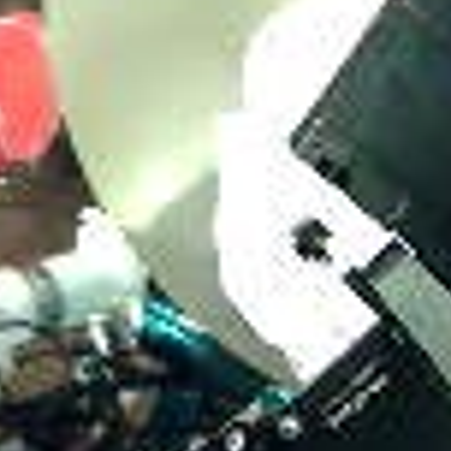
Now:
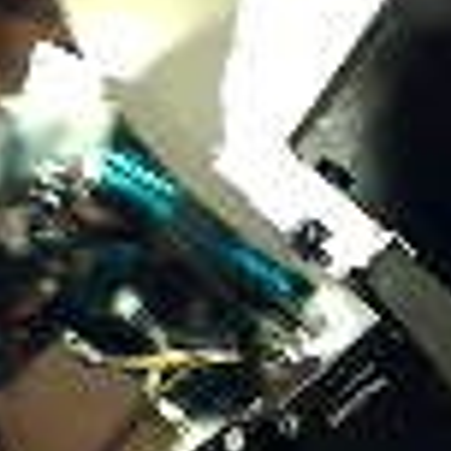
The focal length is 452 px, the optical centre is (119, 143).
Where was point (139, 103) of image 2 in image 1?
[154, 253]
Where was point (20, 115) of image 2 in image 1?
[62, 273]
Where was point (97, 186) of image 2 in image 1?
[144, 334]
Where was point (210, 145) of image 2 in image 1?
[215, 285]
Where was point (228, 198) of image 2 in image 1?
[239, 333]
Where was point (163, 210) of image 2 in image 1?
[200, 351]
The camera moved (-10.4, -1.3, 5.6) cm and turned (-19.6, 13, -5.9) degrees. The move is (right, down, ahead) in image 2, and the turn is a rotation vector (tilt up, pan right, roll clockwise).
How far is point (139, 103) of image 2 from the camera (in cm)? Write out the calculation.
Same point in image 1: (154, 253)
Lens distortion: small
Corrected for the turn = (154, 253) rotated by (19.6, -13, 5.9) degrees = (47, 94)
Parallax in x = 47 - 139 = -92 px
Pixels from centre = 47 - 119 = -72 px
Depth = (focal length × move right - pixels from centre × move ahead) / parallax = (452 × (-10.4) - (-72) × 5.6) / (-92) = (-4700.8 - (-403.2)) / (-92) = -4297.6 / (-92) = 46.7 cm
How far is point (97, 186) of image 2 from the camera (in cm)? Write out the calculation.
Same point in image 1: (144, 334)
Lens distortion: too large to triangulate
Depth by eye ≈ 62.0 cm
